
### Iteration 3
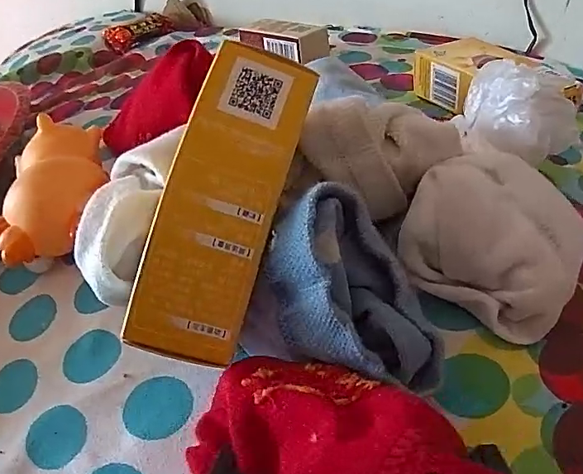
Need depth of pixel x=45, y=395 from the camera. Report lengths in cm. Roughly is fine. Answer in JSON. {"value_cm": 17}
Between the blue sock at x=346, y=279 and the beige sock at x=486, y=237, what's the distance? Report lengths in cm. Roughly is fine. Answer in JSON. {"value_cm": 5}
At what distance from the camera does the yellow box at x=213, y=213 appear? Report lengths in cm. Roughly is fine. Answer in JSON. {"value_cm": 13}

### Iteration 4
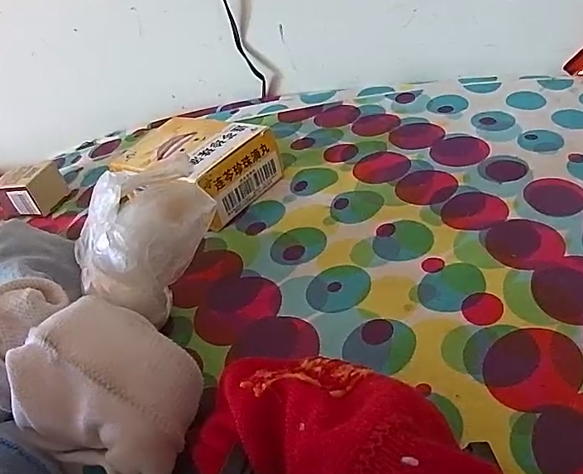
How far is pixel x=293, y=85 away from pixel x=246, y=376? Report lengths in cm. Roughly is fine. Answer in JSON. {"value_cm": 27}
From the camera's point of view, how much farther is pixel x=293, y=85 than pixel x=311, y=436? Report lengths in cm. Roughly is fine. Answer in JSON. {"value_cm": 26}

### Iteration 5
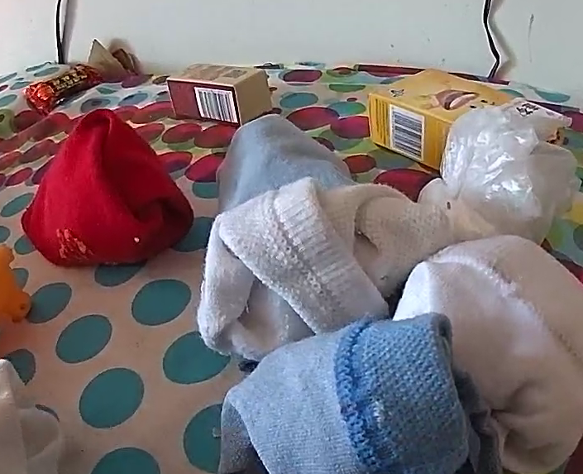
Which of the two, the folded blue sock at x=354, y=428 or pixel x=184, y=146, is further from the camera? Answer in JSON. {"value": "pixel x=184, y=146"}
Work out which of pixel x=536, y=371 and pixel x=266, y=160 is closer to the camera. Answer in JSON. {"value": "pixel x=536, y=371"}

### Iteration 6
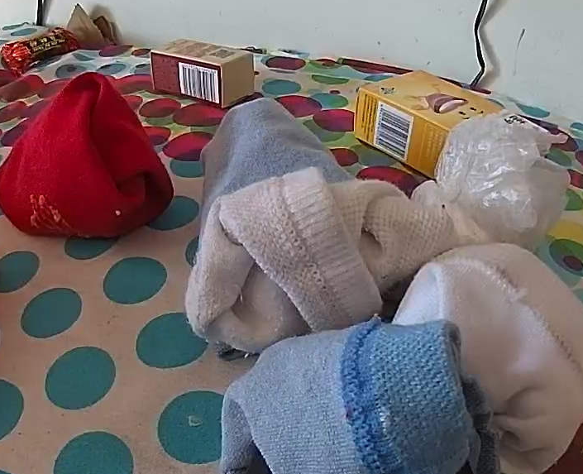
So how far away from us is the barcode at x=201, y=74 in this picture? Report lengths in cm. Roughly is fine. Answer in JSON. {"value_cm": 28}
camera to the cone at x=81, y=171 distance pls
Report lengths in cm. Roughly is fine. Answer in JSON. {"value_cm": 17}
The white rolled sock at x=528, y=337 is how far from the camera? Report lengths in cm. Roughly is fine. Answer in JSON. {"value_cm": 11}

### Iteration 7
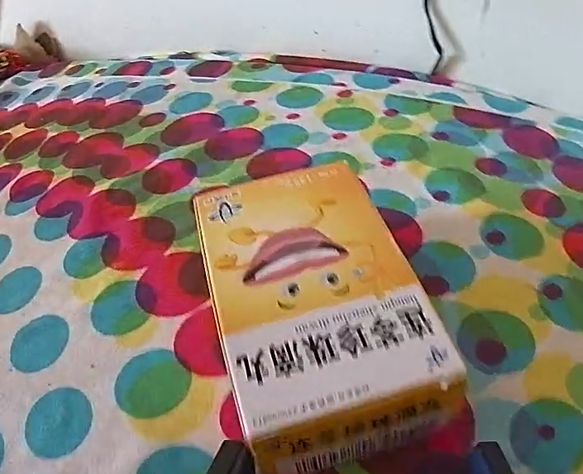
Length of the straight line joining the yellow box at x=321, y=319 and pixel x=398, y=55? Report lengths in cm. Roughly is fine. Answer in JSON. {"value_cm": 20}

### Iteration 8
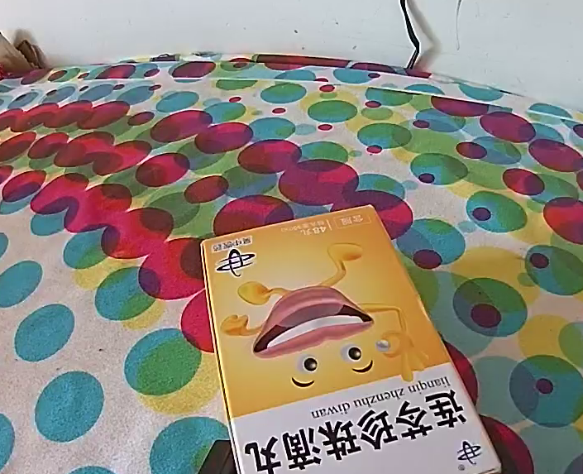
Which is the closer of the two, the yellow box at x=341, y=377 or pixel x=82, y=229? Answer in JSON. {"value": "yellow box at x=341, y=377"}
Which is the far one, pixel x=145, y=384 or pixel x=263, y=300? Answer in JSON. {"value": "pixel x=145, y=384"}
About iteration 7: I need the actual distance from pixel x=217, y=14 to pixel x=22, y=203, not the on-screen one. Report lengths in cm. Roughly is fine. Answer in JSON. {"value_cm": 17}
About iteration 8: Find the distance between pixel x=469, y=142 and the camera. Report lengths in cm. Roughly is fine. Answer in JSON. {"value_cm": 22}
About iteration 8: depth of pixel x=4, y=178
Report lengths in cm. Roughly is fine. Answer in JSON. {"value_cm": 24}
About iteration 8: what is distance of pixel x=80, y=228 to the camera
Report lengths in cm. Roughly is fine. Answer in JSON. {"value_cm": 20}
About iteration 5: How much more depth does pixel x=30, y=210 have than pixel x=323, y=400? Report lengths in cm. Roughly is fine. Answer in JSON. {"value_cm": 14}
